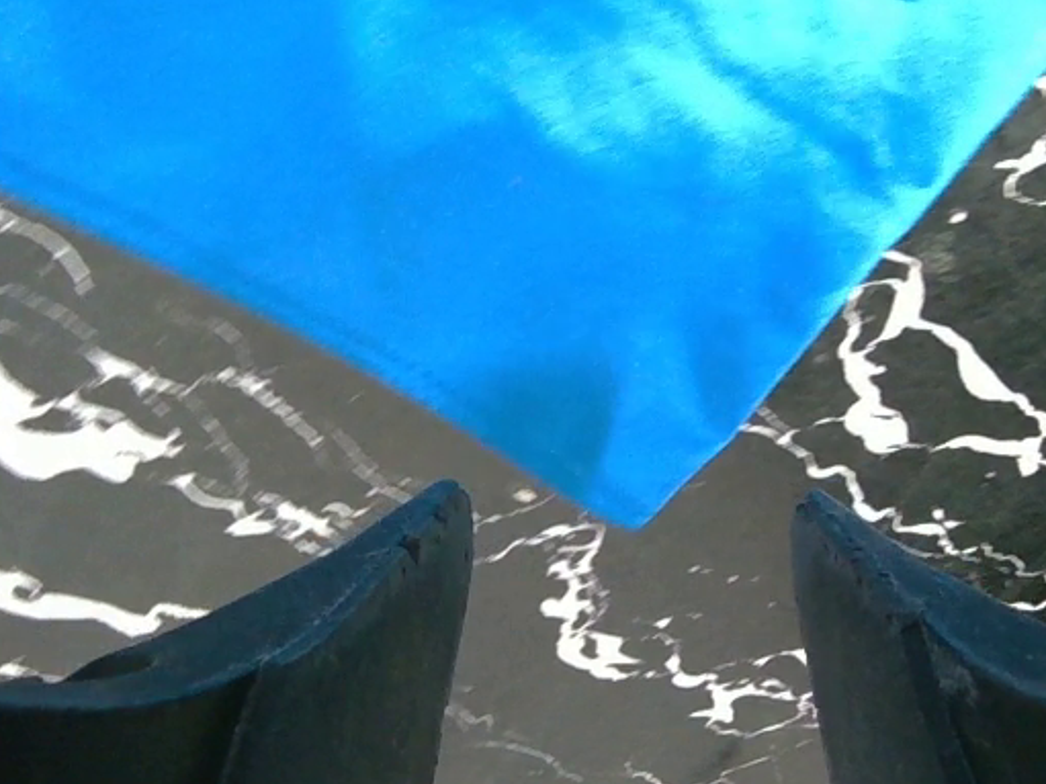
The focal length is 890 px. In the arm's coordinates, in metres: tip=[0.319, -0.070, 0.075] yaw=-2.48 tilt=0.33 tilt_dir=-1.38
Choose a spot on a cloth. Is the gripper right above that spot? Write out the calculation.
Cloth: pixel (539, 134)
Where the gripper would land: (591, 334)
Error right in the image ≈ -0.008 m
Error up in the image ≈ 0.045 m
Image right, in the arm's axes = (cos(yaw), sin(yaw)) = (cos(-2.48), sin(-2.48)) = (-0.789, -0.614)
Image up, in the arm's axes = (-sin(yaw), cos(yaw)) = (0.614, -0.789)
Move = error right × image right + error up × image up = -0.008 × (-0.789, -0.614) + 0.045 × (0.614, -0.789) = (0.034, -0.031) m
Goal = tip + move = (0.319, -0.070) + (0.034, -0.031) = (0.353, -0.101) m
Length of the move = √(0.034² + (-0.031)²) = 0.046 m
Lined up (within 0.02 m)? 0.046 ≥ 0.02, so no
